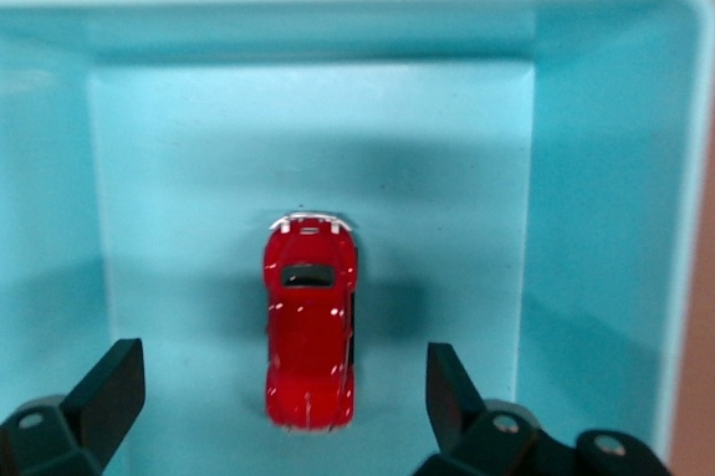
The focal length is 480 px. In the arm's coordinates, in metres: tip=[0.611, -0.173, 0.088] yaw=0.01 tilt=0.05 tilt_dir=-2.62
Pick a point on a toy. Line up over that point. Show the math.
Toy: pixel (311, 251)
Spot straight below the gripper: (300, 297)
Gap right in the image ~ 0.004 m
Gap up in the image ~ 0.019 m
Image right, in the arm's axes = (cos(yaw), sin(yaw)) = (cos(0.01), sin(0.01)) = (1.000, 0.010)
Image up, in the arm's axes = (-sin(yaw), cos(yaw)) = (-0.010, 1.000)
Move = gap right * image right + gap up * image up = 0.004 * (1.000, 0.010) + 0.019 * (-0.010, 1.000) = (0.004, 0.019) m
Target = tip + move = (0.611, -0.173) + (0.004, 0.019) = (0.615, -0.154) m
Length of the move = sqrt(0.004**2 + 0.019**2) = 0.019 m
Lined up before moving (within 0.02 m)? 0.019 < 0.02, so yes
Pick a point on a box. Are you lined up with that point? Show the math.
Box: pixel (505, 133)
Spot straight below the gripper: (300, 297)
Gap right in the image ~ 0.100 m
Gap up in the image ~ 0.070 m
Image right, in the arm's axes = (cos(yaw), sin(yaw)) = (cos(0.01), sin(0.01)) = (1.000, 0.010)
Image up, in the arm's axes = (-sin(yaw), cos(yaw)) = (-0.010, 1.000)
Move = gap right * image right + gap up * image up = 0.100 * (1.000, 0.010) + 0.070 * (-0.010, 1.000) = (0.099, 0.071) m
Target = tip + move = (0.611, -0.173) + (0.099, 0.071) = (0.710, -0.102) m
Length of the move = sqrt(0.099**2 + 0.071**2) = 0.122 m
Lined up (within 0.02 m)? 0.122 >= 0.02, so no
